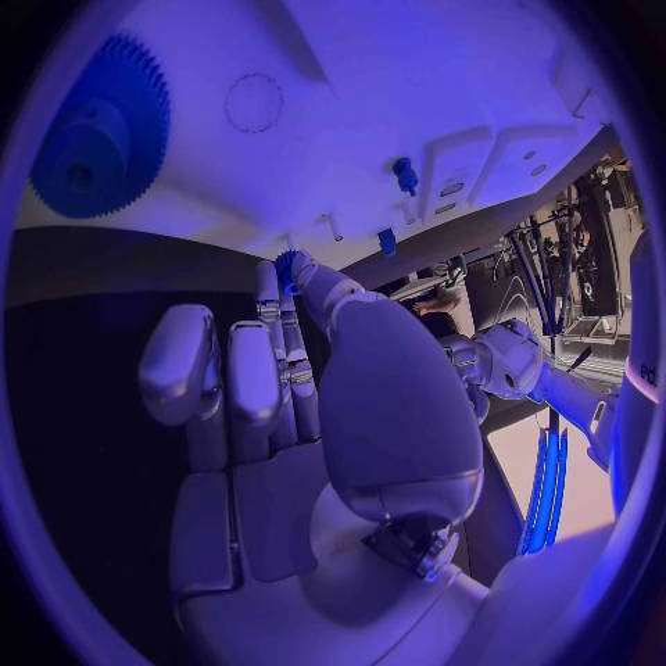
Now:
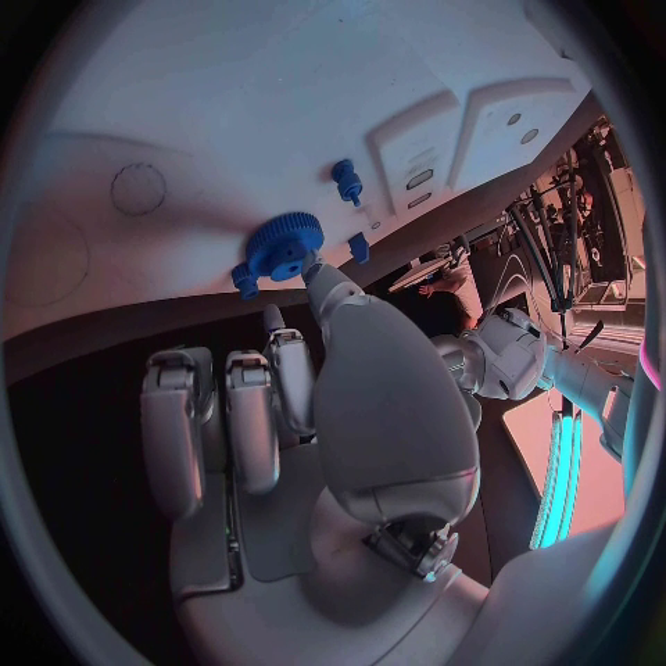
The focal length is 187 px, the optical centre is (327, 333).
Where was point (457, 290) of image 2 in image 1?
[451, 310]
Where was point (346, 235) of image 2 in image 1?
[378, 227]
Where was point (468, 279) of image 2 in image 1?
[462, 300]
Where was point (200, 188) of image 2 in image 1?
[302, 132]
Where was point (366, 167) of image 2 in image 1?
[419, 169]
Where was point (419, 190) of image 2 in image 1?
[448, 199]
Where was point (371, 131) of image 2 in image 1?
[432, 141]
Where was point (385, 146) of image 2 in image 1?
[439, 154]
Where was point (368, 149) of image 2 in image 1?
[425, 154]
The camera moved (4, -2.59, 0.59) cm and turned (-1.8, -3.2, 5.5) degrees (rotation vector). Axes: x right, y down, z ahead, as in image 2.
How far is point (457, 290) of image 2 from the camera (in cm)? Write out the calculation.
Same point in image 1: (451, 310)
Lens distortion: too large to triangulate
Estimated depth: about 147.5 cm
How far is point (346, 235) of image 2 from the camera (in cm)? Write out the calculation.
Same point in image 1: (378, 227)
Lens distortion: too large to triangulate
Estimated depth: about 18.3 cm
